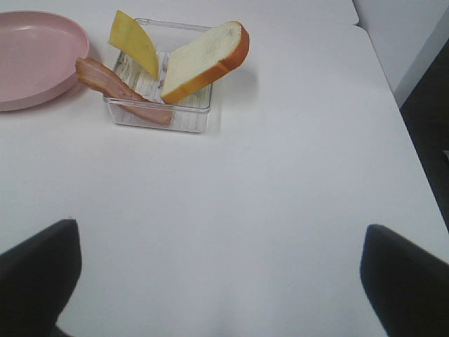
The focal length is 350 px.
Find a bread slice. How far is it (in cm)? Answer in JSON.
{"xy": [219, 50], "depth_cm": 44.5}
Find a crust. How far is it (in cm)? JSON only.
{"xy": [226, 64], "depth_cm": 42.9}
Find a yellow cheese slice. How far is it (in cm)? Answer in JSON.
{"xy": [128, 36], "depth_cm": 49.1}
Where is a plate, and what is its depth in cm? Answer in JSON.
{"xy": [43, 43], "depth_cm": 53.5}
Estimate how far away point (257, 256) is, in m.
0.359
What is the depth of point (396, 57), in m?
0.548
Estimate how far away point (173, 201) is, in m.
0.392
